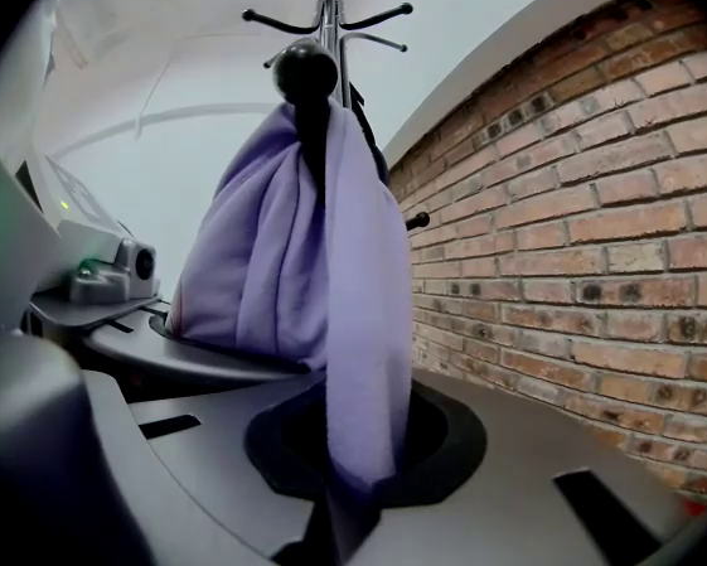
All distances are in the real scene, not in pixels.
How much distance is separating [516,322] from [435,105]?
23.58 inches

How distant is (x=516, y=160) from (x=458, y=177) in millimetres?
187

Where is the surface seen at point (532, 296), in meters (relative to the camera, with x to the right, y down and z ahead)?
(0.386, 0.035, 0.314)

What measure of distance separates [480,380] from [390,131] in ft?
2.729

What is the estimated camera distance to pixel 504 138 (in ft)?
0.982

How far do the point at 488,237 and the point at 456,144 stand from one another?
11.97 inches

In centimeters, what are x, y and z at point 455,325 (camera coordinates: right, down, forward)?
(32.1, 13.9, 54.8)

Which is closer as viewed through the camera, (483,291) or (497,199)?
(497,199)

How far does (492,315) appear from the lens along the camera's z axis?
41.9cm

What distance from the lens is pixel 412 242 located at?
72.7cm

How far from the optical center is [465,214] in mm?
466

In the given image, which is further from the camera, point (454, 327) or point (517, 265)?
point (454, 327)

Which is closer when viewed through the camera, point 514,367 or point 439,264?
point 514,367

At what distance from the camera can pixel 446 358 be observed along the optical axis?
0.593m

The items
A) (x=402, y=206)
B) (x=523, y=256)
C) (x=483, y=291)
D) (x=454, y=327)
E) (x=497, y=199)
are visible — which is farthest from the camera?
(x=402, y=206)

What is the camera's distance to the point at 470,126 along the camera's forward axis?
14.76 inches

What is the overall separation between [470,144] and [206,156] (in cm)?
132.4

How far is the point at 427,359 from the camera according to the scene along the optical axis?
69.6cm

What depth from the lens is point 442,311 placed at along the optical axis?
1.966ft

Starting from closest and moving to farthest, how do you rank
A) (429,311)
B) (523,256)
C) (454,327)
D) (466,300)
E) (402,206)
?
(523,256)
(466,300)
(454,327)
(429,311)
(402,206)

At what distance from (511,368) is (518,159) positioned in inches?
19.85

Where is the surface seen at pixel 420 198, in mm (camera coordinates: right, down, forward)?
(249, -317, 647)

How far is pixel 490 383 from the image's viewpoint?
0.421 meters
